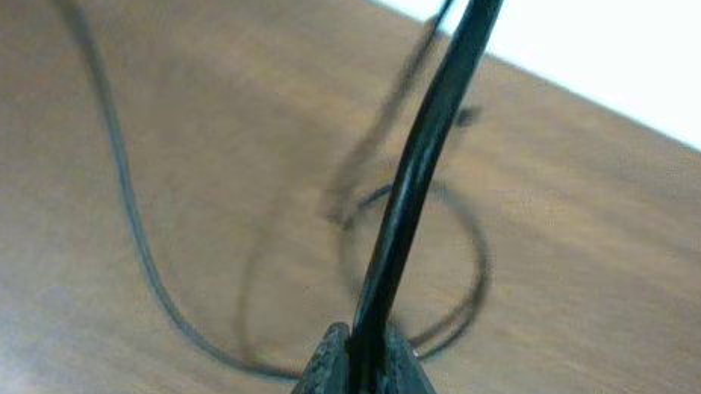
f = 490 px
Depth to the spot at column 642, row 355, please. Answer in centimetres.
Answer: 39.7 centimetres
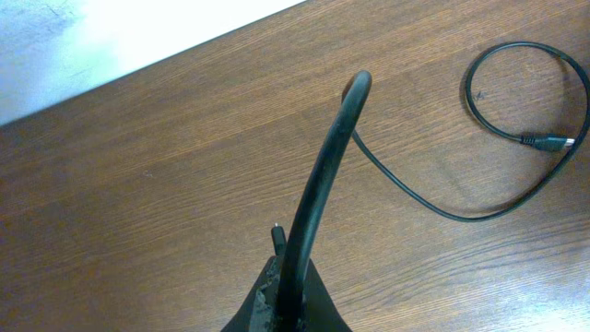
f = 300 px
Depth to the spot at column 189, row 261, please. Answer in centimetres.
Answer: 41.7 centimetres
